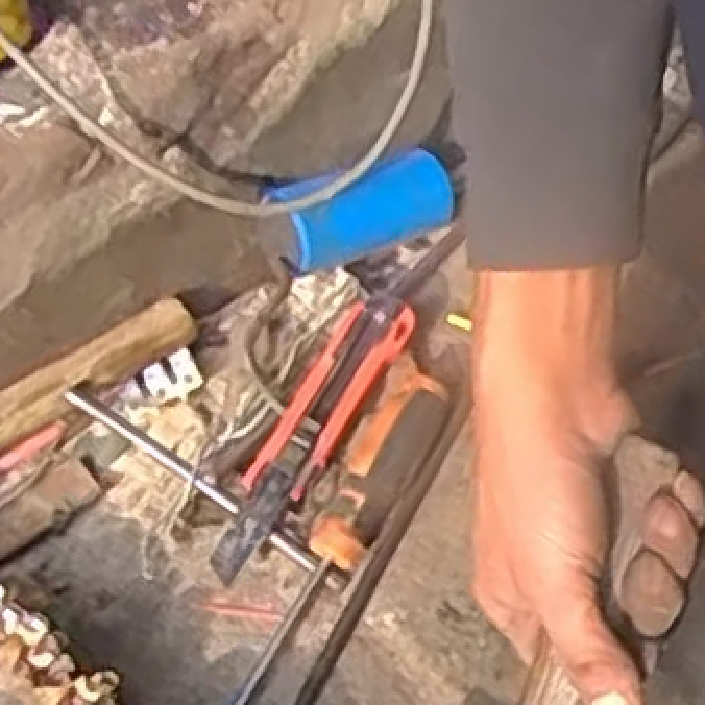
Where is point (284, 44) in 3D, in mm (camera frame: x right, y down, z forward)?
(-36, -166, 682)

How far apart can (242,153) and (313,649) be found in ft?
0.887

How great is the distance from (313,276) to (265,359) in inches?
2.62

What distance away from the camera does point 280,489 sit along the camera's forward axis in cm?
62.9

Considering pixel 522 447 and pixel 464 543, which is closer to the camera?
pixel 522 447

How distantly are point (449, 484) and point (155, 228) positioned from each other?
0.686ft

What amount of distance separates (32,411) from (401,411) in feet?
0.634

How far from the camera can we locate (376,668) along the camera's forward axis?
581mm

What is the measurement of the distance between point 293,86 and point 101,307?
0.516 feet

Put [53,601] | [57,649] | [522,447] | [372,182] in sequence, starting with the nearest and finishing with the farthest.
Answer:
[522,447]
[57,649]
[53,601]
[372,182]

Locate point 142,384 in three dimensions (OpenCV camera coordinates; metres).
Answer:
(-0.113, 0.018, 0.690)

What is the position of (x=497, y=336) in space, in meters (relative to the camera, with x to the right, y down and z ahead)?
(0.054, -0.006, 0.457)

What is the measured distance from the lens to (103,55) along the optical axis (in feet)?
2.222

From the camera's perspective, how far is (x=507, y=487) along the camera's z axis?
0.456 meters

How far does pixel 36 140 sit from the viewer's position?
2.133ft

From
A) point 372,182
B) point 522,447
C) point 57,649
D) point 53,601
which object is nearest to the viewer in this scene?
point 522,447

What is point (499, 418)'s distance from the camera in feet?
1.495

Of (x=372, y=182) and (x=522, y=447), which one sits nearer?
(x=522, y=447)

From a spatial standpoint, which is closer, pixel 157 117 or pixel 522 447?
pixel 522 447

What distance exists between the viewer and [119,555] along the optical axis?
65.3 centimetres

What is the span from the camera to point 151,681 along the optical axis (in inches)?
23.73

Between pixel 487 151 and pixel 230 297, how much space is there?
31.5cm

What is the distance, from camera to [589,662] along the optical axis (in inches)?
17.66
